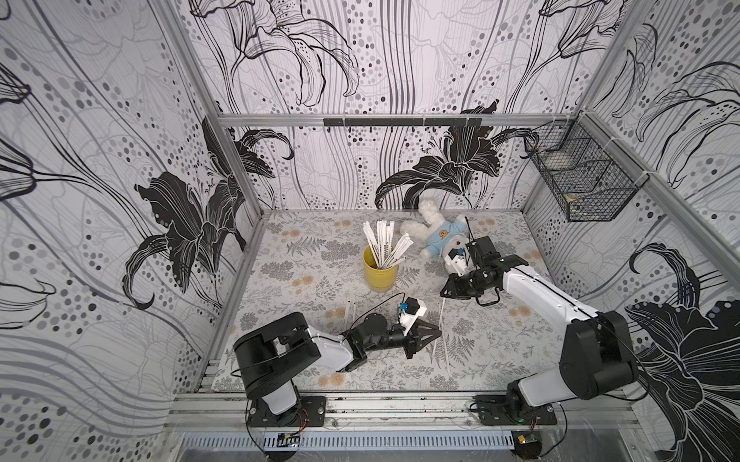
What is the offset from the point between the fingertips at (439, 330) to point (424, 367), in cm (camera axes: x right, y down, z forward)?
-3.0, 13.3, 7.7
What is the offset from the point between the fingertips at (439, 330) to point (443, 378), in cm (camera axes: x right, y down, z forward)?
2.1, 15.5, 5.6
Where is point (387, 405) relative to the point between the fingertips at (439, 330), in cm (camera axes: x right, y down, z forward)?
-14.1, 20.6, 1.2
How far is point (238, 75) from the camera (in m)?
0.842
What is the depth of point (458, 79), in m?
0.864
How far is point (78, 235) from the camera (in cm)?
52.0
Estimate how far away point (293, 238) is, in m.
1.157
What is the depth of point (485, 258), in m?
0.702
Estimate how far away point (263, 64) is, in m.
0.820
